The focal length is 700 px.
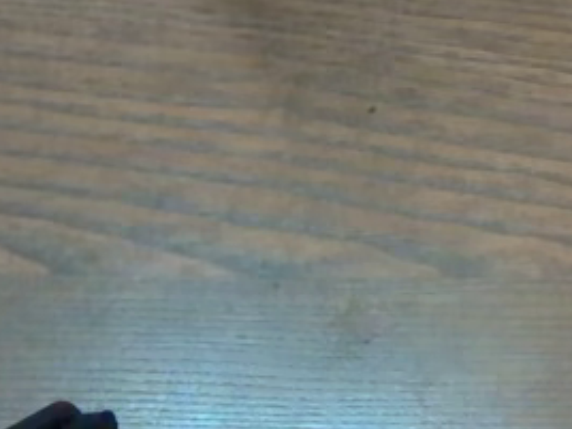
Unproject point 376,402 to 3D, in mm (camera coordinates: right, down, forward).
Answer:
(40, 81, 299)

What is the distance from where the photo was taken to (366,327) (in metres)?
0.297

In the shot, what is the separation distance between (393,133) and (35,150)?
0.475 feet

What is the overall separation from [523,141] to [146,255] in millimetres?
167

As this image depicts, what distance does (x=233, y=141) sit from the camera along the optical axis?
11.58 inches

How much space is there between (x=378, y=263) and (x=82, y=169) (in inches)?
4.99

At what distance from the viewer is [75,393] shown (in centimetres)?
30.0

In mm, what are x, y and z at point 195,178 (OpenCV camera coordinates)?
(-36, -15, 295)

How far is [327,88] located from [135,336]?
0.424 feet

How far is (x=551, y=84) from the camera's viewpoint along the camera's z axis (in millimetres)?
291

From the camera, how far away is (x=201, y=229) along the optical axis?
0.296 metres

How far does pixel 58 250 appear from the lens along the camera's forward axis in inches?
11.70

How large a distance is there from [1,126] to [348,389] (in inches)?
6.97

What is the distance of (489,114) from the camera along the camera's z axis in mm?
292

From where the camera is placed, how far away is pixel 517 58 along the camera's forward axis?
291 millimetres

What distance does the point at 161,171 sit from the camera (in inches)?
11.62

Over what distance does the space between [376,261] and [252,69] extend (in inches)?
3.77

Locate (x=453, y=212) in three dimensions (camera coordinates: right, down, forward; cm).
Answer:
(7.3, -0.1, 29.5)
